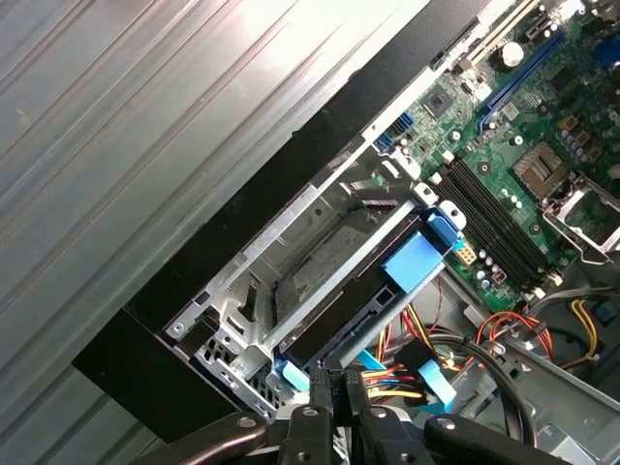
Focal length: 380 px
Question: How far away from the viewer does the point at (499, 368) sit?
a) 29.3 cm b) 16.9 cm
Answer: a

Question: How far away from the viewer does the point at (556, 139) sit?
a) 34.5 cm b) 52.9 cm
Answer: a

Question: How far away from the viewer does the point at (382, 419) sit?
a) 19.4 cm b) 10.6 cm c) 5.8 cm
Answer: b

Question: How far away from the viewer does the point at (341, 225) sit?
a) 49.4 cm b) 32.8 cm c) 74.4 cm
Answer: b

Question: How far away from the viewer does the point at (312, 435) sit?
a) 9.4 cm b) 4.7 cm
Answer: a

